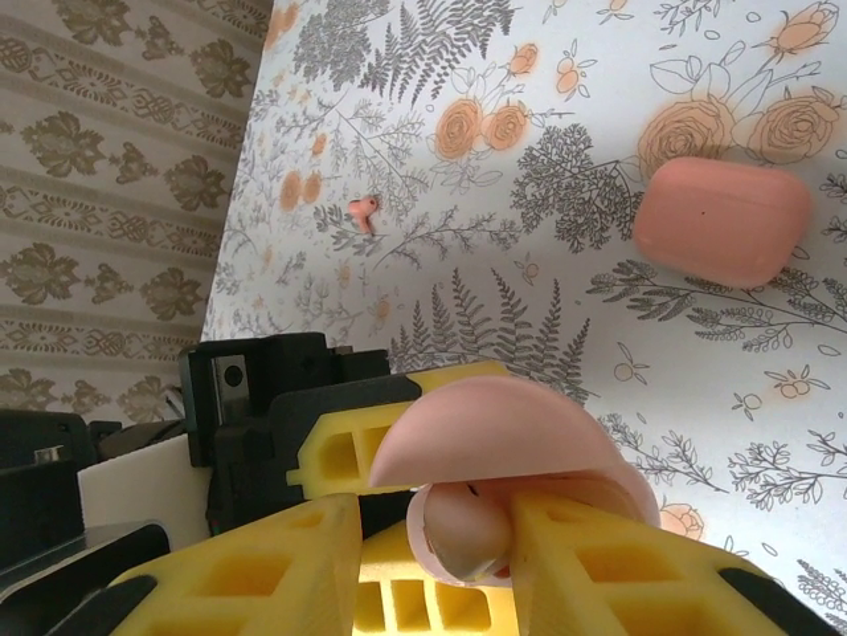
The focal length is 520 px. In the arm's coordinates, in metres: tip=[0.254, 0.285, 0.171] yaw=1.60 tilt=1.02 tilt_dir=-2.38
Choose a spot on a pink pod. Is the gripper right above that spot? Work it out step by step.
Pink pod: at (721, 221)
Where the gripper would land: (433, 514)
Error right in the picture: about 0.019 m
Error up in the picture: about 0.091 m
Picture right, in the arm's axes = (cos(yaw), sin(yaw)) = (cos(1.60), sin(1.60)) = (-0.029, 1.000)
Picture up, in the arm's axes = (-sin(yaw), cos(yaw)) = (-1.000, -0.029)
Move = error right * picture right + error up * picture up = 0.019 * (-0.029, 1.000) + 0.091 * (-1.000, -0.029) = (-0.092, 0.016) m
Goal = tip + move = (0.254, 0.285) + (-0.092, 0.016) = (0.162, 0.301) m
Distance to move = sqrt((-0.092)^2 + 0.016^2) = 0.093 m
Lined up (within 0.02 m)? 0.093 >= 0.02, so no
